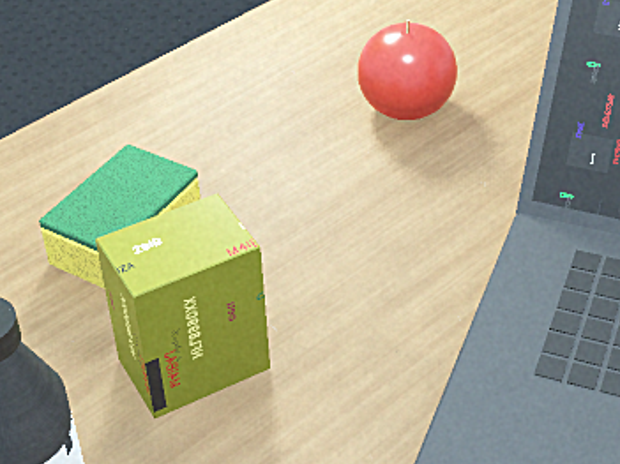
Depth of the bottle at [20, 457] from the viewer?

about 569 millimeters

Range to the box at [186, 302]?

about 690 millimeters

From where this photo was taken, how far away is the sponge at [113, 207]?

about 815 millimeters

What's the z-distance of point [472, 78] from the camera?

about 974 millimeters

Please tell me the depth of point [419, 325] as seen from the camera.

about 782 millimeters

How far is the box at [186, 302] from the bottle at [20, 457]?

about 149 millimeters

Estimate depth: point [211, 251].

about 691 millimeters

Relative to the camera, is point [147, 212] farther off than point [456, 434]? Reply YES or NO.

YES

